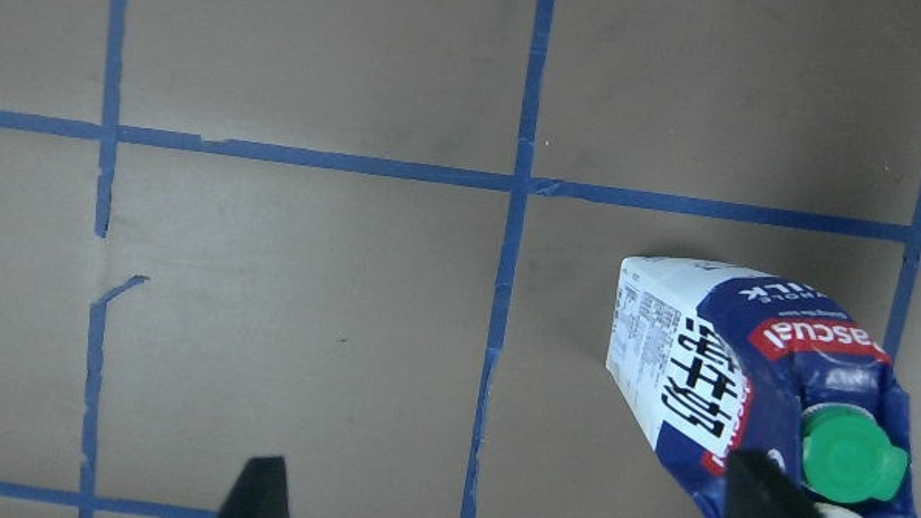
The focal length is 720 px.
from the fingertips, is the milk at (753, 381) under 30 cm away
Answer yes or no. Yes
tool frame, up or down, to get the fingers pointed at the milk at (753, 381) Down
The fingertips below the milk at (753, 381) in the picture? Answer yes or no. Yes
